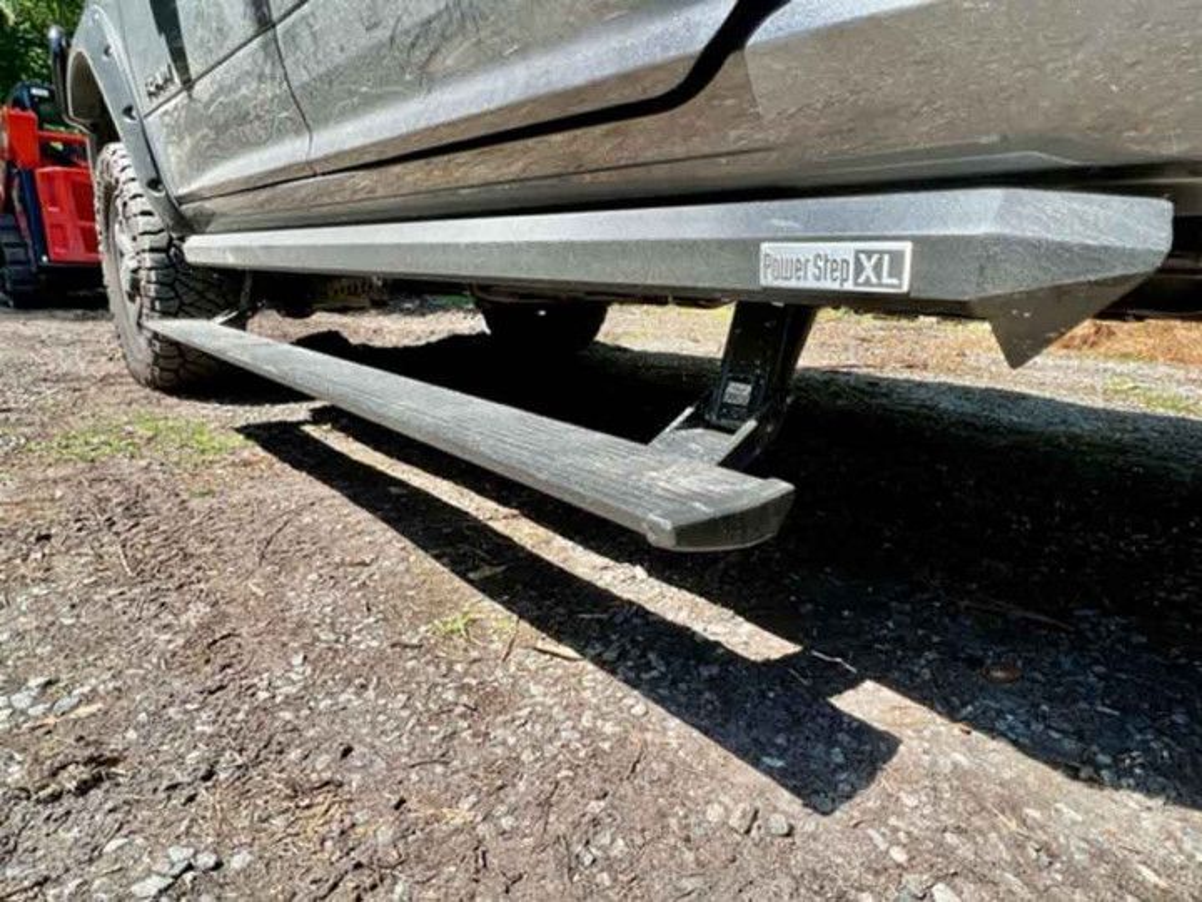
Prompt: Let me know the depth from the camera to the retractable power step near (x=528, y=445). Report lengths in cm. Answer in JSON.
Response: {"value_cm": 168.7}

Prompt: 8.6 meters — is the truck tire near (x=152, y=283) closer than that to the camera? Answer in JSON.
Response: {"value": true}

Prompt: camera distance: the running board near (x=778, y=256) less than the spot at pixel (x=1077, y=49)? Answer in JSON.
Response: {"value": false}

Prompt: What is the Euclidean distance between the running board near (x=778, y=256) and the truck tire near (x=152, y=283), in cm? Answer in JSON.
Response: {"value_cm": 268.8}

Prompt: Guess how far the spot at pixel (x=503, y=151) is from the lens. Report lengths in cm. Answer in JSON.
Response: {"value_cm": 196.4}

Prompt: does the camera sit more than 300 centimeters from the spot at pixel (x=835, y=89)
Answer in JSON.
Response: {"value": false}

